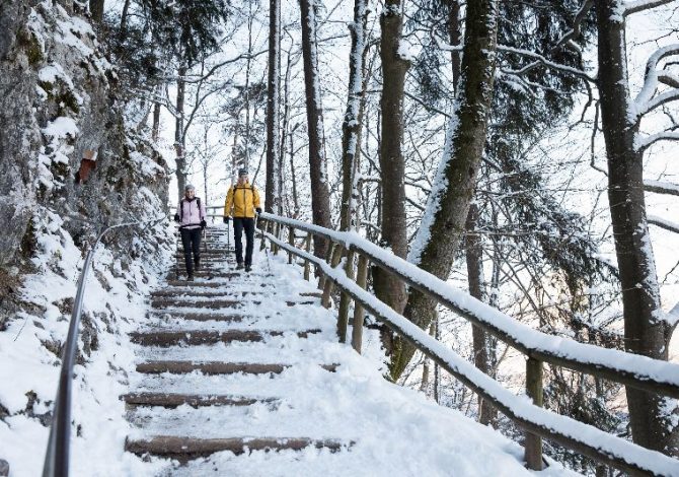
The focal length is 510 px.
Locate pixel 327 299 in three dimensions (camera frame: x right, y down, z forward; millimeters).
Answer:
(-160, 842, 7047)

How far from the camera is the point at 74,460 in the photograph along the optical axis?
3117mm

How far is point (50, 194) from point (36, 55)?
1589 millimetres

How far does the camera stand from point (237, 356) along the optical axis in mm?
5320

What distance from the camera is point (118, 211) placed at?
8.70 metres

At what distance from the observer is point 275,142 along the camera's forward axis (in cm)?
1559

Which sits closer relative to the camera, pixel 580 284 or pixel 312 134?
pixel 580 284

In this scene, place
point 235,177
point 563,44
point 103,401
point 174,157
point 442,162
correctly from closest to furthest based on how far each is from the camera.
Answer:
point 103,401 < point 442,162 < point 563,44 < point 174,157 < point 235,177

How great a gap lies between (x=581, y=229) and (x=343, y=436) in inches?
246

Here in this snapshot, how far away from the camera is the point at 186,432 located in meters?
3.75

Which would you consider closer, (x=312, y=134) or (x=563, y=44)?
(x=563, y=44)

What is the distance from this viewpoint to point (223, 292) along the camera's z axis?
313 inches

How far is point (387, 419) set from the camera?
3.82 meters

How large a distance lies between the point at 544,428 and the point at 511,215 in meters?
7.40

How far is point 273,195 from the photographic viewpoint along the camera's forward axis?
16.0 m

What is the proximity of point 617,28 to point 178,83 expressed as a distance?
1971cm

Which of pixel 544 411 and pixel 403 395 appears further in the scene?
pixel 403 395

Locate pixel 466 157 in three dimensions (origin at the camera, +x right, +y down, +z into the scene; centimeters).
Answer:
(135, -85, 545)

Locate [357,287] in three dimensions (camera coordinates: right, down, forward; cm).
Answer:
(18, 51, 528)

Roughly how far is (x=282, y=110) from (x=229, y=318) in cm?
2109

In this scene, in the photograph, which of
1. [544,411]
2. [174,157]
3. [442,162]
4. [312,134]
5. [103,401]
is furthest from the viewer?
[174,157]

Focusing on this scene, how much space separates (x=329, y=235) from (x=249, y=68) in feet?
66.3

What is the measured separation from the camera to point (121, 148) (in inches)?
370
